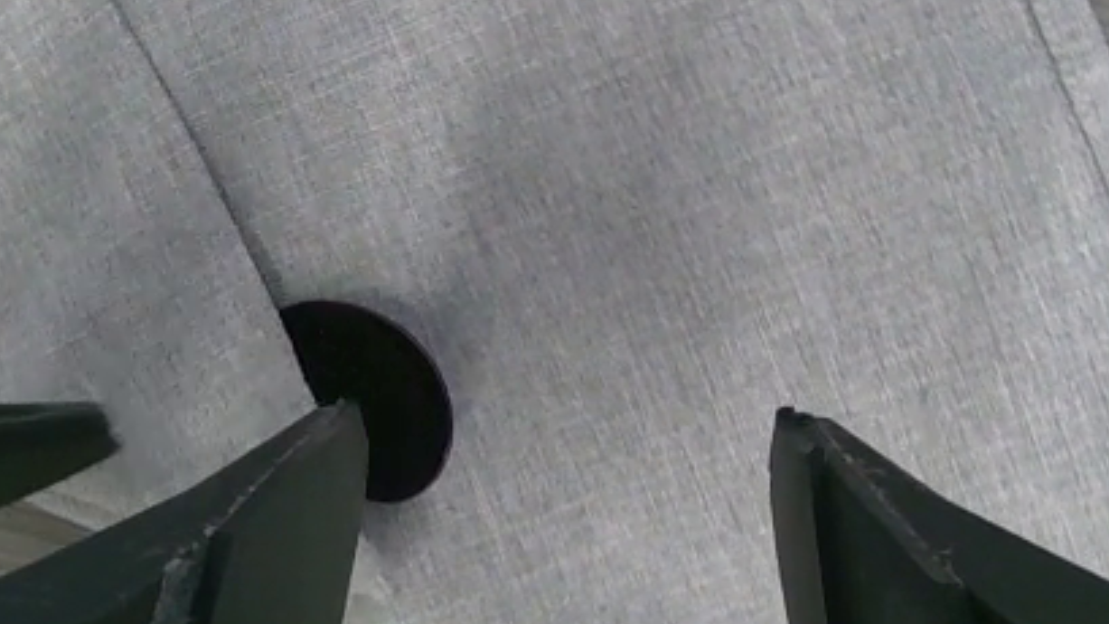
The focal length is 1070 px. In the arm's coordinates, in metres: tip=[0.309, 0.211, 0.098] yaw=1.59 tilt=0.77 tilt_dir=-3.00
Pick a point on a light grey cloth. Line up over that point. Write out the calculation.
Light grey cloth: at (619, 25)
Going straight down, the gripper lands at: (618, 359)
Gap right in the image ≈ -0.001 m
Gap up in the image ≈ 0.069 m
Image right, in the arm's axes = (cos(yaw), sin(yaw)) = (cos(1.59), sin(1.59)) = (-0.019, 1.000)
Image up, in the arm's axes = (-sin(yaw), cos(yaw)) = (-1.000, -0.019)
Move = gap right × image right + gap up × image up = -0.001 × (-0.019, 1.000) + 0.069 × (-1.000, -0.019) = (-0.069, -0.002) m
Goal = tip + move = (0.309, 0.211) + (-0.069, -0.002) = (0.240, 0.209) m
Length of the move = √((-0.069)² + (-0.002)²) = 0.069 m
Lined up before moving (within 0.02 m)? 0.069 ≥ 0.02, so no
